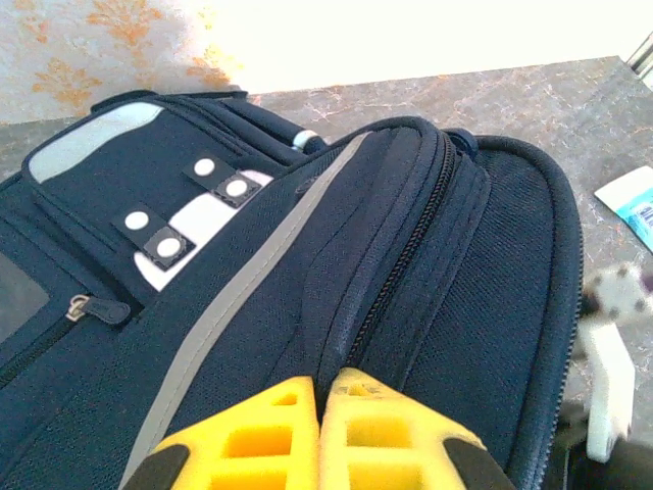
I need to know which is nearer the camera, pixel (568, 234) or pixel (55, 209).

pixel (568, 234)

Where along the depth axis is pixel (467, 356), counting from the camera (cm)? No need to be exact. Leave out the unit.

10

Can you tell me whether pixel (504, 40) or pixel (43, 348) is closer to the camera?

pixel (43, 348)

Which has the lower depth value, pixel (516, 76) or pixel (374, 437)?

pixel (374, 437)

